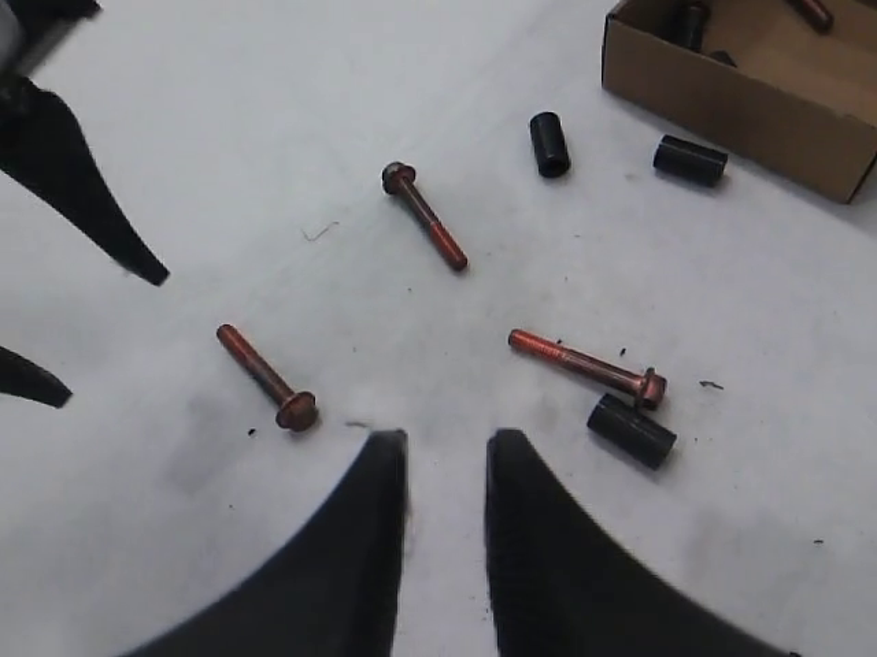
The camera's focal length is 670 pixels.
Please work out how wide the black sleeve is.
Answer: 1.7 cm
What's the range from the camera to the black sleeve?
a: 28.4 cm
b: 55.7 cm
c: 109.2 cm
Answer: a
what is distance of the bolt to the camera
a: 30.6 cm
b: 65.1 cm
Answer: a
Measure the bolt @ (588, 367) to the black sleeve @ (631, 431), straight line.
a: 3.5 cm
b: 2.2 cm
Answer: a
